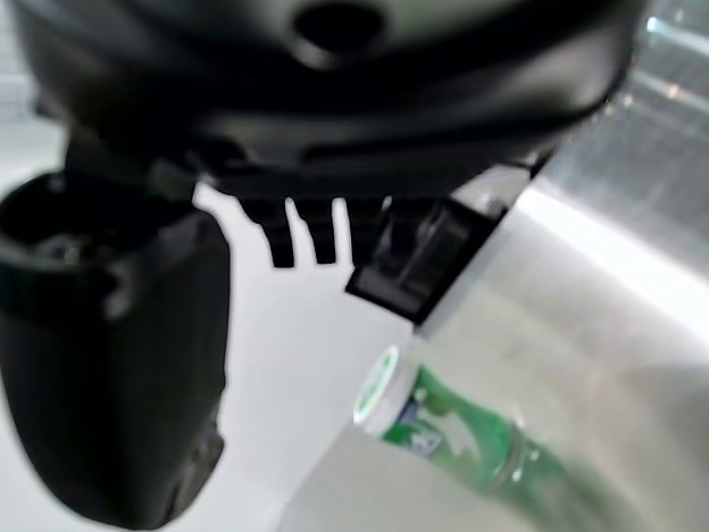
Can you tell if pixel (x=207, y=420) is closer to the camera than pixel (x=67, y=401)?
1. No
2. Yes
1
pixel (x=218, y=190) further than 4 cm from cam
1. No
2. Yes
2
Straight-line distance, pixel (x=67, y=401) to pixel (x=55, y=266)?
2.6 cm
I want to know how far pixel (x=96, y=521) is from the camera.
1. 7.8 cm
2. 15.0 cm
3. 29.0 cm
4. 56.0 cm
1
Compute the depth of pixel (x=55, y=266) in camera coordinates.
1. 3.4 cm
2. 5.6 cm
2
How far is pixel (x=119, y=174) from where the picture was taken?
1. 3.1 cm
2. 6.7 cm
2
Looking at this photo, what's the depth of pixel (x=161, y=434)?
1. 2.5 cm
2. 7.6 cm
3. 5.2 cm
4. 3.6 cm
2
